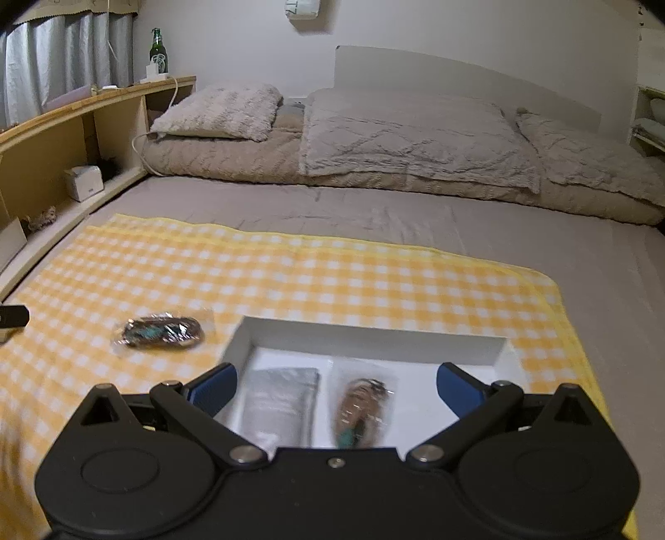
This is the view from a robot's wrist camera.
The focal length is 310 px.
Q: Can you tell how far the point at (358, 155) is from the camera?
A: 76.1 centimeters
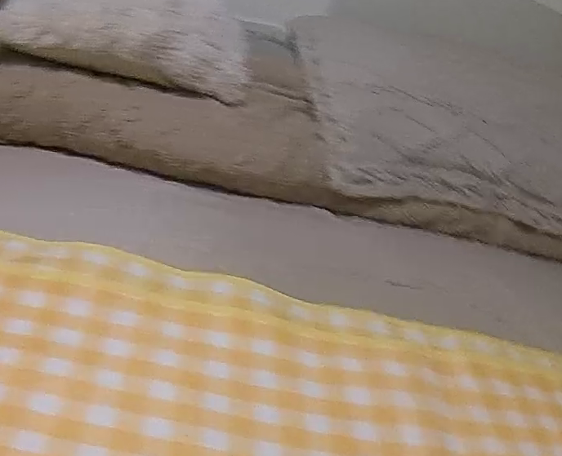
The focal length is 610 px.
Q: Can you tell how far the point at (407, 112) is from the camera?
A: 90.7 centimeters
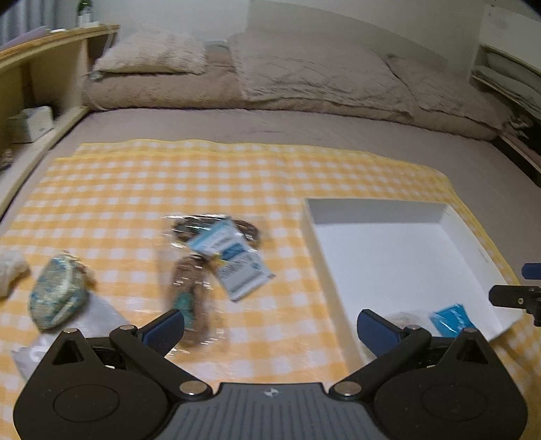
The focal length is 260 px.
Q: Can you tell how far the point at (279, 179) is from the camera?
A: 50.2 centimeters
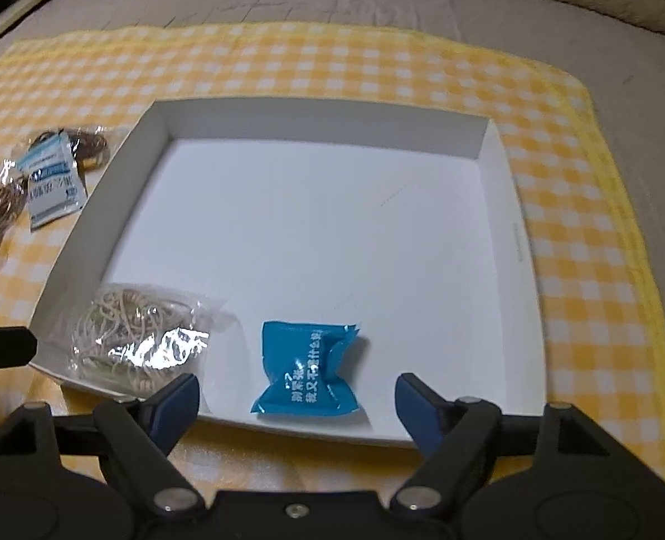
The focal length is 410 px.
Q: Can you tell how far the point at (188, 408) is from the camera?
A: 11.4 centimeters
